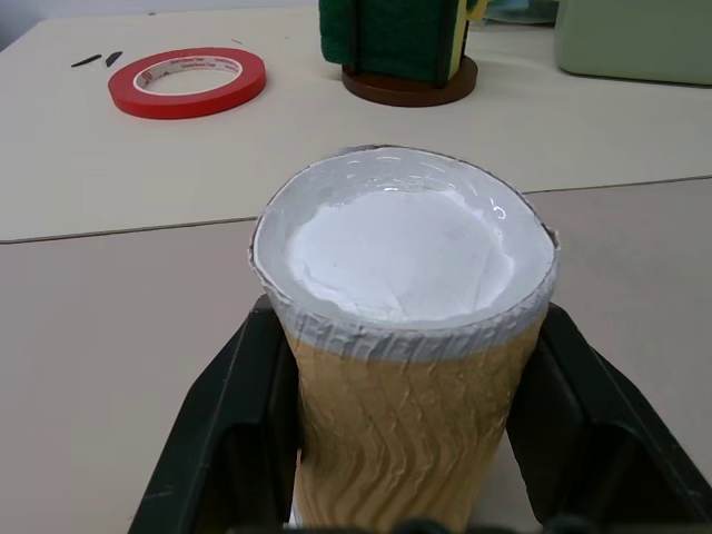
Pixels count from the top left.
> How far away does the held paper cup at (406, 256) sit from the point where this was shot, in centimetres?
7.0 centimetres
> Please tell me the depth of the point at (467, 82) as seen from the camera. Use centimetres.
32.0 centimetres
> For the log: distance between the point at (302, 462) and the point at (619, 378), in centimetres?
5.3 centimetres
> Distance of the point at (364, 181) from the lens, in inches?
3.3 inches
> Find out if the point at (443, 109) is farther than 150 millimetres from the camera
yep
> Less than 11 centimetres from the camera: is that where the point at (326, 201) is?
yep
